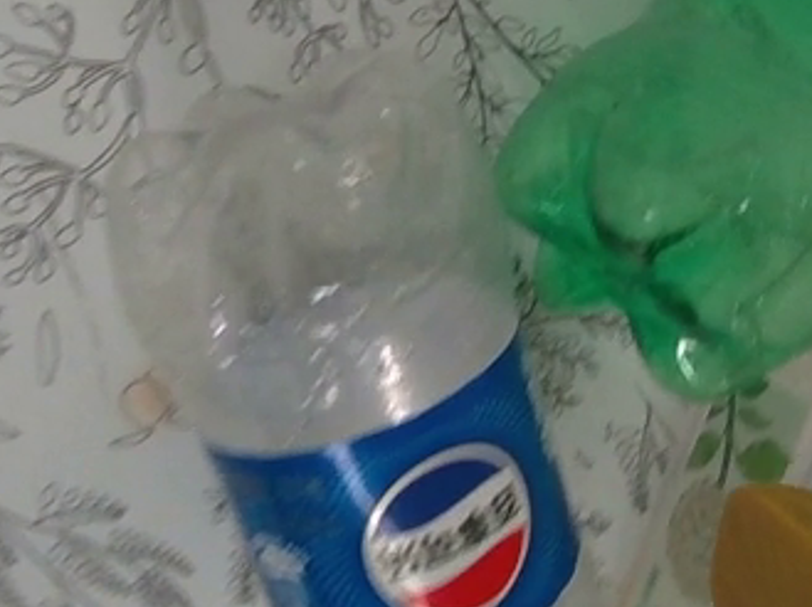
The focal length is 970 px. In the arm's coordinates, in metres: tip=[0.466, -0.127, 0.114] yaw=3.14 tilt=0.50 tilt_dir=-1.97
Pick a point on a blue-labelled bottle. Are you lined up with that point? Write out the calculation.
Blue-labelled bottle: at (359, 423)
Where the gripper would land: (265, 432)
Error right in the picture ~ 0.013 m
Error up in the picture ~ 0.002 m
Picture right, in the arm's axes = (cos(yaw), sin(yaw)) = (cos(3.14), sin(3.14)) = (-1.000, 0.002)
Picture up, in the arm's axes = (-sin(yaw), cos(yaw)) = (-0.002, -1.000)
Move = error right * picture right + error up * picture up = 0.013 * (-1.000, 0.002) + 0.002 * (-0.002, -1.000) = (-0.013, -0.002) m
Goal = tip + move = (0.466, -0.127) + (-0.013, -0.002) = (0.453, -0.129) m
Distance to move = sqrt((-0.013)**2 + (-0.002)**2) = 0.013 m
Lined up (within 0.02 m)? 0.013 < 0.02, so yes
